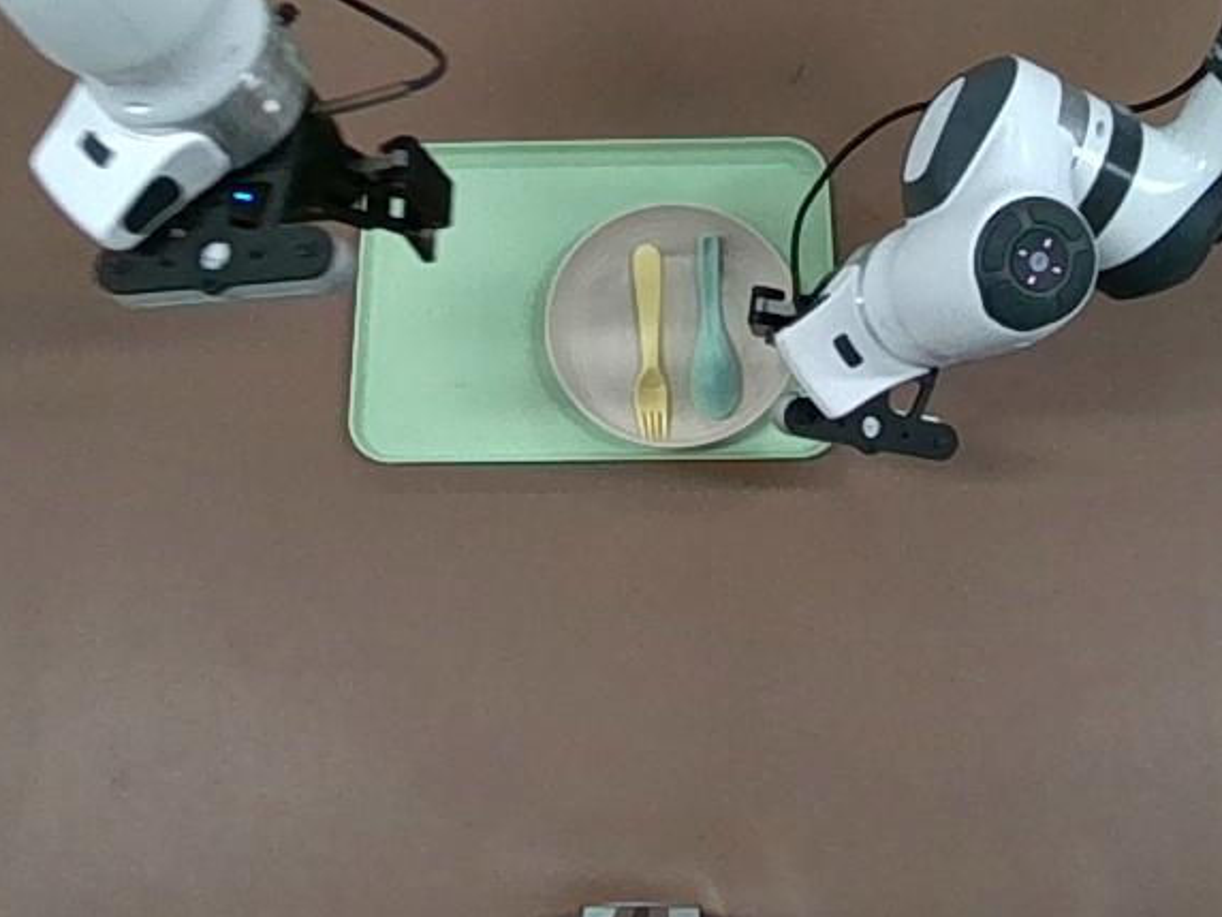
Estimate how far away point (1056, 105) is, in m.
0.783
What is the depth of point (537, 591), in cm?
105.6
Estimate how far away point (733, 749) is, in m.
1.012
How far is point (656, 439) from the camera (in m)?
1.086
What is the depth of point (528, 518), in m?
1.078
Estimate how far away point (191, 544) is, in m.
1.076
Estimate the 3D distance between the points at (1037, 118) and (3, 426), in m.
0.818
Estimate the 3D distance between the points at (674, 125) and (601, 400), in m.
0.251
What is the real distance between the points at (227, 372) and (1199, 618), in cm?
76.6
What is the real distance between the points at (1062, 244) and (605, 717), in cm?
50.6
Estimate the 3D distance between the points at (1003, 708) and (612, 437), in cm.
34.8
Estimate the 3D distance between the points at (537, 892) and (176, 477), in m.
0.410
